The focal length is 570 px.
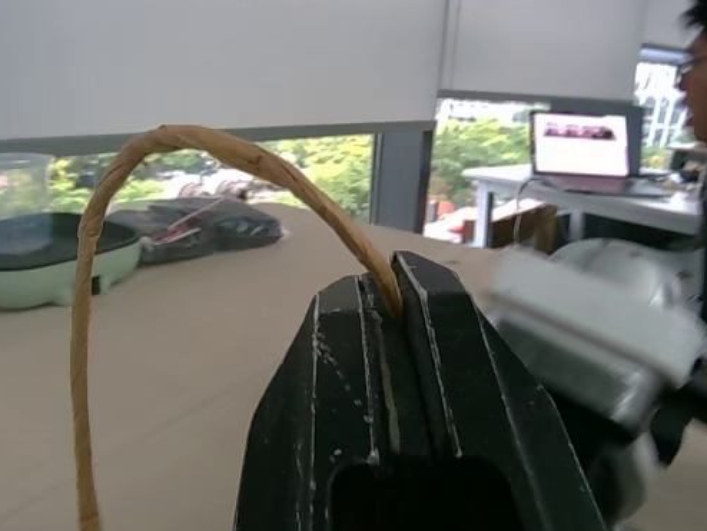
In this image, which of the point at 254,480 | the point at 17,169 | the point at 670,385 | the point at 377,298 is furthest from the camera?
the point at 17,169

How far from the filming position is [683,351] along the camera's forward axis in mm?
129

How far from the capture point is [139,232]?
60.9 cm

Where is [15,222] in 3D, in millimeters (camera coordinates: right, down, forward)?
(-348, -44, 556)

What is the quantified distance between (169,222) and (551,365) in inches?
22.84

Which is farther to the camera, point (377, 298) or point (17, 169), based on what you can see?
point (17, 169)

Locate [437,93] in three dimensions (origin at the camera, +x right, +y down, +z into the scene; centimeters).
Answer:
(21.6, -44.5, 144.2)

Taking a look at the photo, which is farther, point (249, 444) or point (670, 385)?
point (670, 385)

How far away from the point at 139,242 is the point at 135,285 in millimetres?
46

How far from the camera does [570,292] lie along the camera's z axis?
13.4cm

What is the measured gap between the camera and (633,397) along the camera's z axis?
12.4 cm

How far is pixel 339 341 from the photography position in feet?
0.23

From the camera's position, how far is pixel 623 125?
148.4cm

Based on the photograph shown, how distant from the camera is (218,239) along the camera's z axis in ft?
2.22

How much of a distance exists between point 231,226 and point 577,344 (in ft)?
1.96

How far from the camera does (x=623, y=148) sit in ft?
4.84

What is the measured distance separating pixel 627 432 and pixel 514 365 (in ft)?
0.24

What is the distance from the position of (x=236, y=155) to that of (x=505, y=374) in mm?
44

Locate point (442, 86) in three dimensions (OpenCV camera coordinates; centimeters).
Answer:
(23.4, -47.1, 146.4)

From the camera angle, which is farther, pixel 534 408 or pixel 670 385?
pixel 670 385

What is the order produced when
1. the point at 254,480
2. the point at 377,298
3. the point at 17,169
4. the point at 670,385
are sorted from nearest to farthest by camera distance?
the point at 254,480 < the point at 377,298 < the point at 670,385 < the point at 17,169

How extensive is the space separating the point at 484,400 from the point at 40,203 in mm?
625

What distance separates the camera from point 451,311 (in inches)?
2.88
